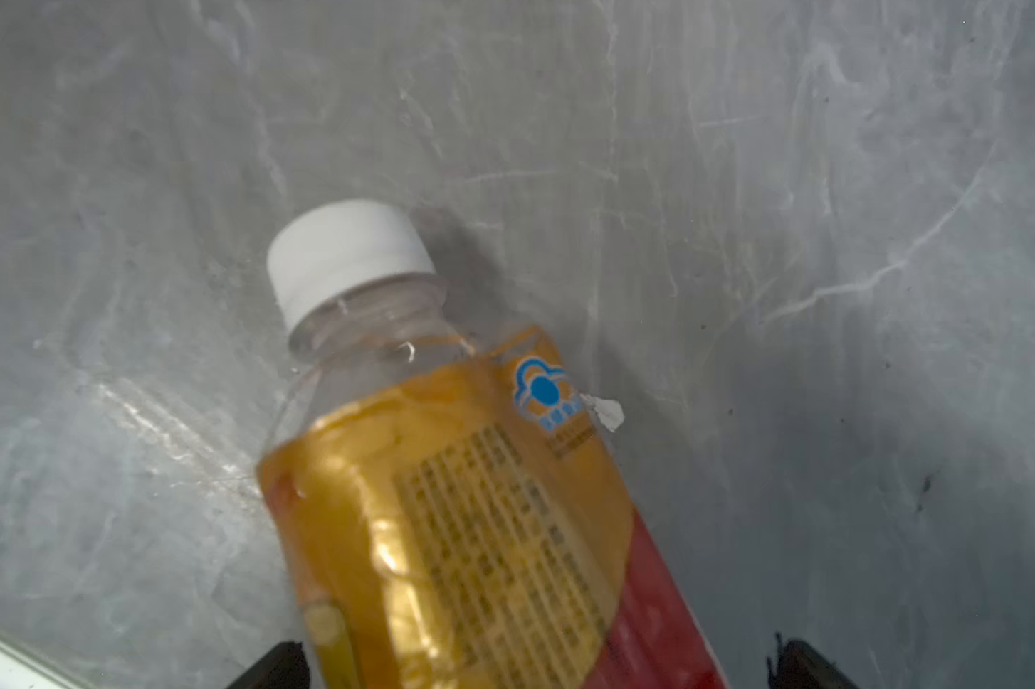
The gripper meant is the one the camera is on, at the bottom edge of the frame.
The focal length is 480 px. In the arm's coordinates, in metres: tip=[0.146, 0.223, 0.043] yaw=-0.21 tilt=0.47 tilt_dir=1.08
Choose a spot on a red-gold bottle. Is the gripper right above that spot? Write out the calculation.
Red-gold bottle: at (464, 511)
Where the gripper would land: (534, 665)
Error right in the image ≈ -0.014 m
Error up in the image ≈ 0.035 m
Image right, in the arm's axes = (cos(yaw), sin(yaw)) = (cos(-0.21), sin(-0.21)) = (0.978, -0.208)
Image up, in the arm's axes = (-sin(yaw), cos(yaw)) = (0.208, 0.978)
Move = error right × image right + error up × image up = -0.014 × (0.978, -0.208) + 0.035 × (0.208, 0.978) = (-0.006, 0.037) m
Target = tip + move = (0.146, 0.223) + (-0.006, 0.037) = (0.140, 0.260) m
Length of the move = √((-0.006)² + 0.037²) = 0.037 m
Lined up (within 0.02 m)? 0.037 ≥ 0.02, so no
